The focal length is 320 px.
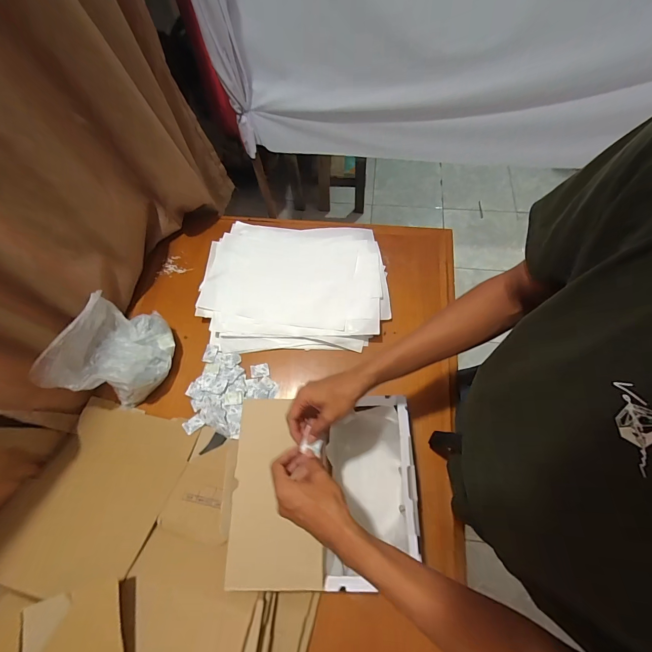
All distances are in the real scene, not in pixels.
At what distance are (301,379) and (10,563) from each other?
1.851ft

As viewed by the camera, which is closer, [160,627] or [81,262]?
[160,627]

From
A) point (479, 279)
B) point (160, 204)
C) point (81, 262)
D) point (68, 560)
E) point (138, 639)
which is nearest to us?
point (138, 639)

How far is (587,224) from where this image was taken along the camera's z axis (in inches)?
10.66

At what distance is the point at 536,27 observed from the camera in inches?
28.57

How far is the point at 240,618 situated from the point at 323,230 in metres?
0.777

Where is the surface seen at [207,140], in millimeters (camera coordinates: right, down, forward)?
(-338, -529, 908)

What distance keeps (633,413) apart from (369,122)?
97.6 centimetres

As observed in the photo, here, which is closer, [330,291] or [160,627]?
[160,627]

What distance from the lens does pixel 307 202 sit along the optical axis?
188.3 cm

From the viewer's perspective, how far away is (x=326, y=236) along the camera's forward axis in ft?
2.657

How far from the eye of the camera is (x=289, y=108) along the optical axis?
0.968 meters

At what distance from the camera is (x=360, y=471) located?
23.86 inches

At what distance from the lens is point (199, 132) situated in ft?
2.885

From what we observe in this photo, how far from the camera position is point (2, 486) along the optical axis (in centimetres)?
55.1

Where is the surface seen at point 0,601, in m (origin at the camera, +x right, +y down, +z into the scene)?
(-0.489, 0.414, 0.480)

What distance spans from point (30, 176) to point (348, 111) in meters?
0.798

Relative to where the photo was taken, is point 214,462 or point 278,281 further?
point 278,281

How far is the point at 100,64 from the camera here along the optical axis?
49.6 centimetres

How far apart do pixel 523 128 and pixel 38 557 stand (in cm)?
145.3

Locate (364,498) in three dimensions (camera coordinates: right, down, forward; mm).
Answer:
(71, 319, 591)

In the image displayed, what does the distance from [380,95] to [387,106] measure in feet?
0.159

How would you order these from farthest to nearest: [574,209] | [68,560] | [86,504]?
[86,504] → [68,560] → [574,209]
